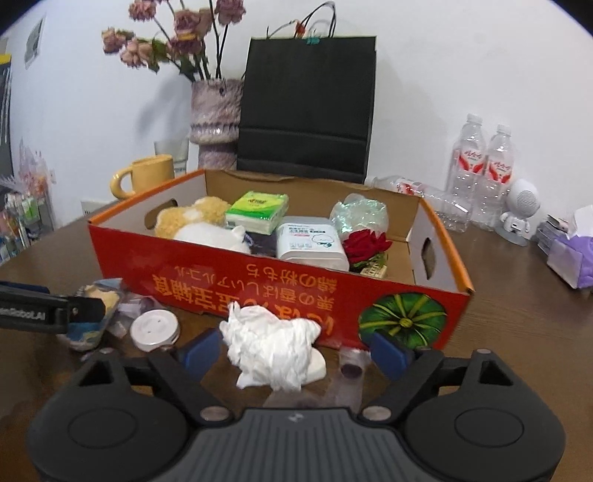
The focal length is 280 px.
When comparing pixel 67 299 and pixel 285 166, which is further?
pixel 285 166

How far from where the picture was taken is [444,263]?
206 mm

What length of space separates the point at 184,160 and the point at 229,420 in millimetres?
643

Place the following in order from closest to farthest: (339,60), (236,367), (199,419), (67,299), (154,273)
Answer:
(199,419)
(67,299)
(236,367)
(154,273)
(339,60)

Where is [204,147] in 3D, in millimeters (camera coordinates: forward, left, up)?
(550, 206, 270)

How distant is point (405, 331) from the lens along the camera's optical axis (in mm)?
173

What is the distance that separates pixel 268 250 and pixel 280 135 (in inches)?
12.01

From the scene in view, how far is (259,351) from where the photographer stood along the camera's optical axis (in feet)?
0.543

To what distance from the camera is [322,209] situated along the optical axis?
38.1 centimetres

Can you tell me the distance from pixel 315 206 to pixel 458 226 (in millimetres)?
270

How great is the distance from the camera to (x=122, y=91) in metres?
0.667

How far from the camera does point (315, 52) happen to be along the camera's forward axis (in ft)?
1.285

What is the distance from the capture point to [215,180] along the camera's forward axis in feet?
1.324

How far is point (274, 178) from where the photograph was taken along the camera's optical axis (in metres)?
0.378

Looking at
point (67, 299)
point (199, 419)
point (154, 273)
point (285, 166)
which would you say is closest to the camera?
point (199, 419)

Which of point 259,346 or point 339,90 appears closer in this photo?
point 259,346

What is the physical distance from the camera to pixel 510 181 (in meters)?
0.416

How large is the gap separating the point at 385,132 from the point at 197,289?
0.512 m

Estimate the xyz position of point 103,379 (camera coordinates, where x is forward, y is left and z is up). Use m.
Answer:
(0.069, 0.064, -0.037)

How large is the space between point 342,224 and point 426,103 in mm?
386

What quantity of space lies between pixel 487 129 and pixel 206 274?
599 mm

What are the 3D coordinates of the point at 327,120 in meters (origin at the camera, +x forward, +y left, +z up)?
(0.442, -0.054, 0.264)
